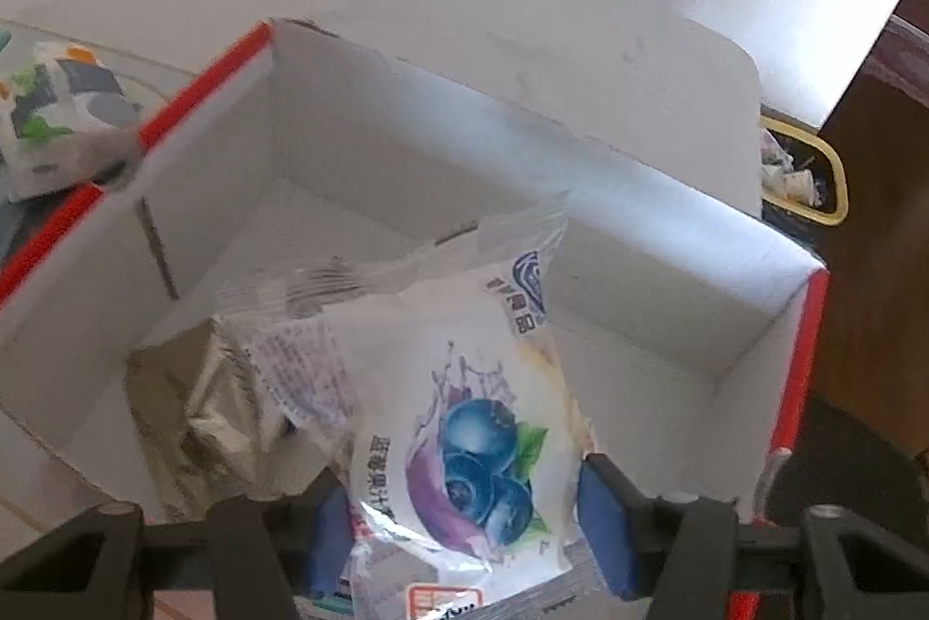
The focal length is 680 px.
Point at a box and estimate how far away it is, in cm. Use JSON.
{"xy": [305, 147], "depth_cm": 34.7}
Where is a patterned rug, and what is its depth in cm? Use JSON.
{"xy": [903, 57], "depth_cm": 213.4}
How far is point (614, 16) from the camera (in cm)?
52.5
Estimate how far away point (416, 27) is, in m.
0.476
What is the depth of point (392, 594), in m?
0.125
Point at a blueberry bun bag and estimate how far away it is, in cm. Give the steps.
Pixel: (422, 370)
Opposite edges: (391, 263), (482, 606)
Size in the image = √((482 - 391)² + (606 - 263)²) = 355 px
Real size ≈ 7.3 cm
Distance = focal length · real size / size in the image = 680 · 7.3 / 355 = 14.0 cm
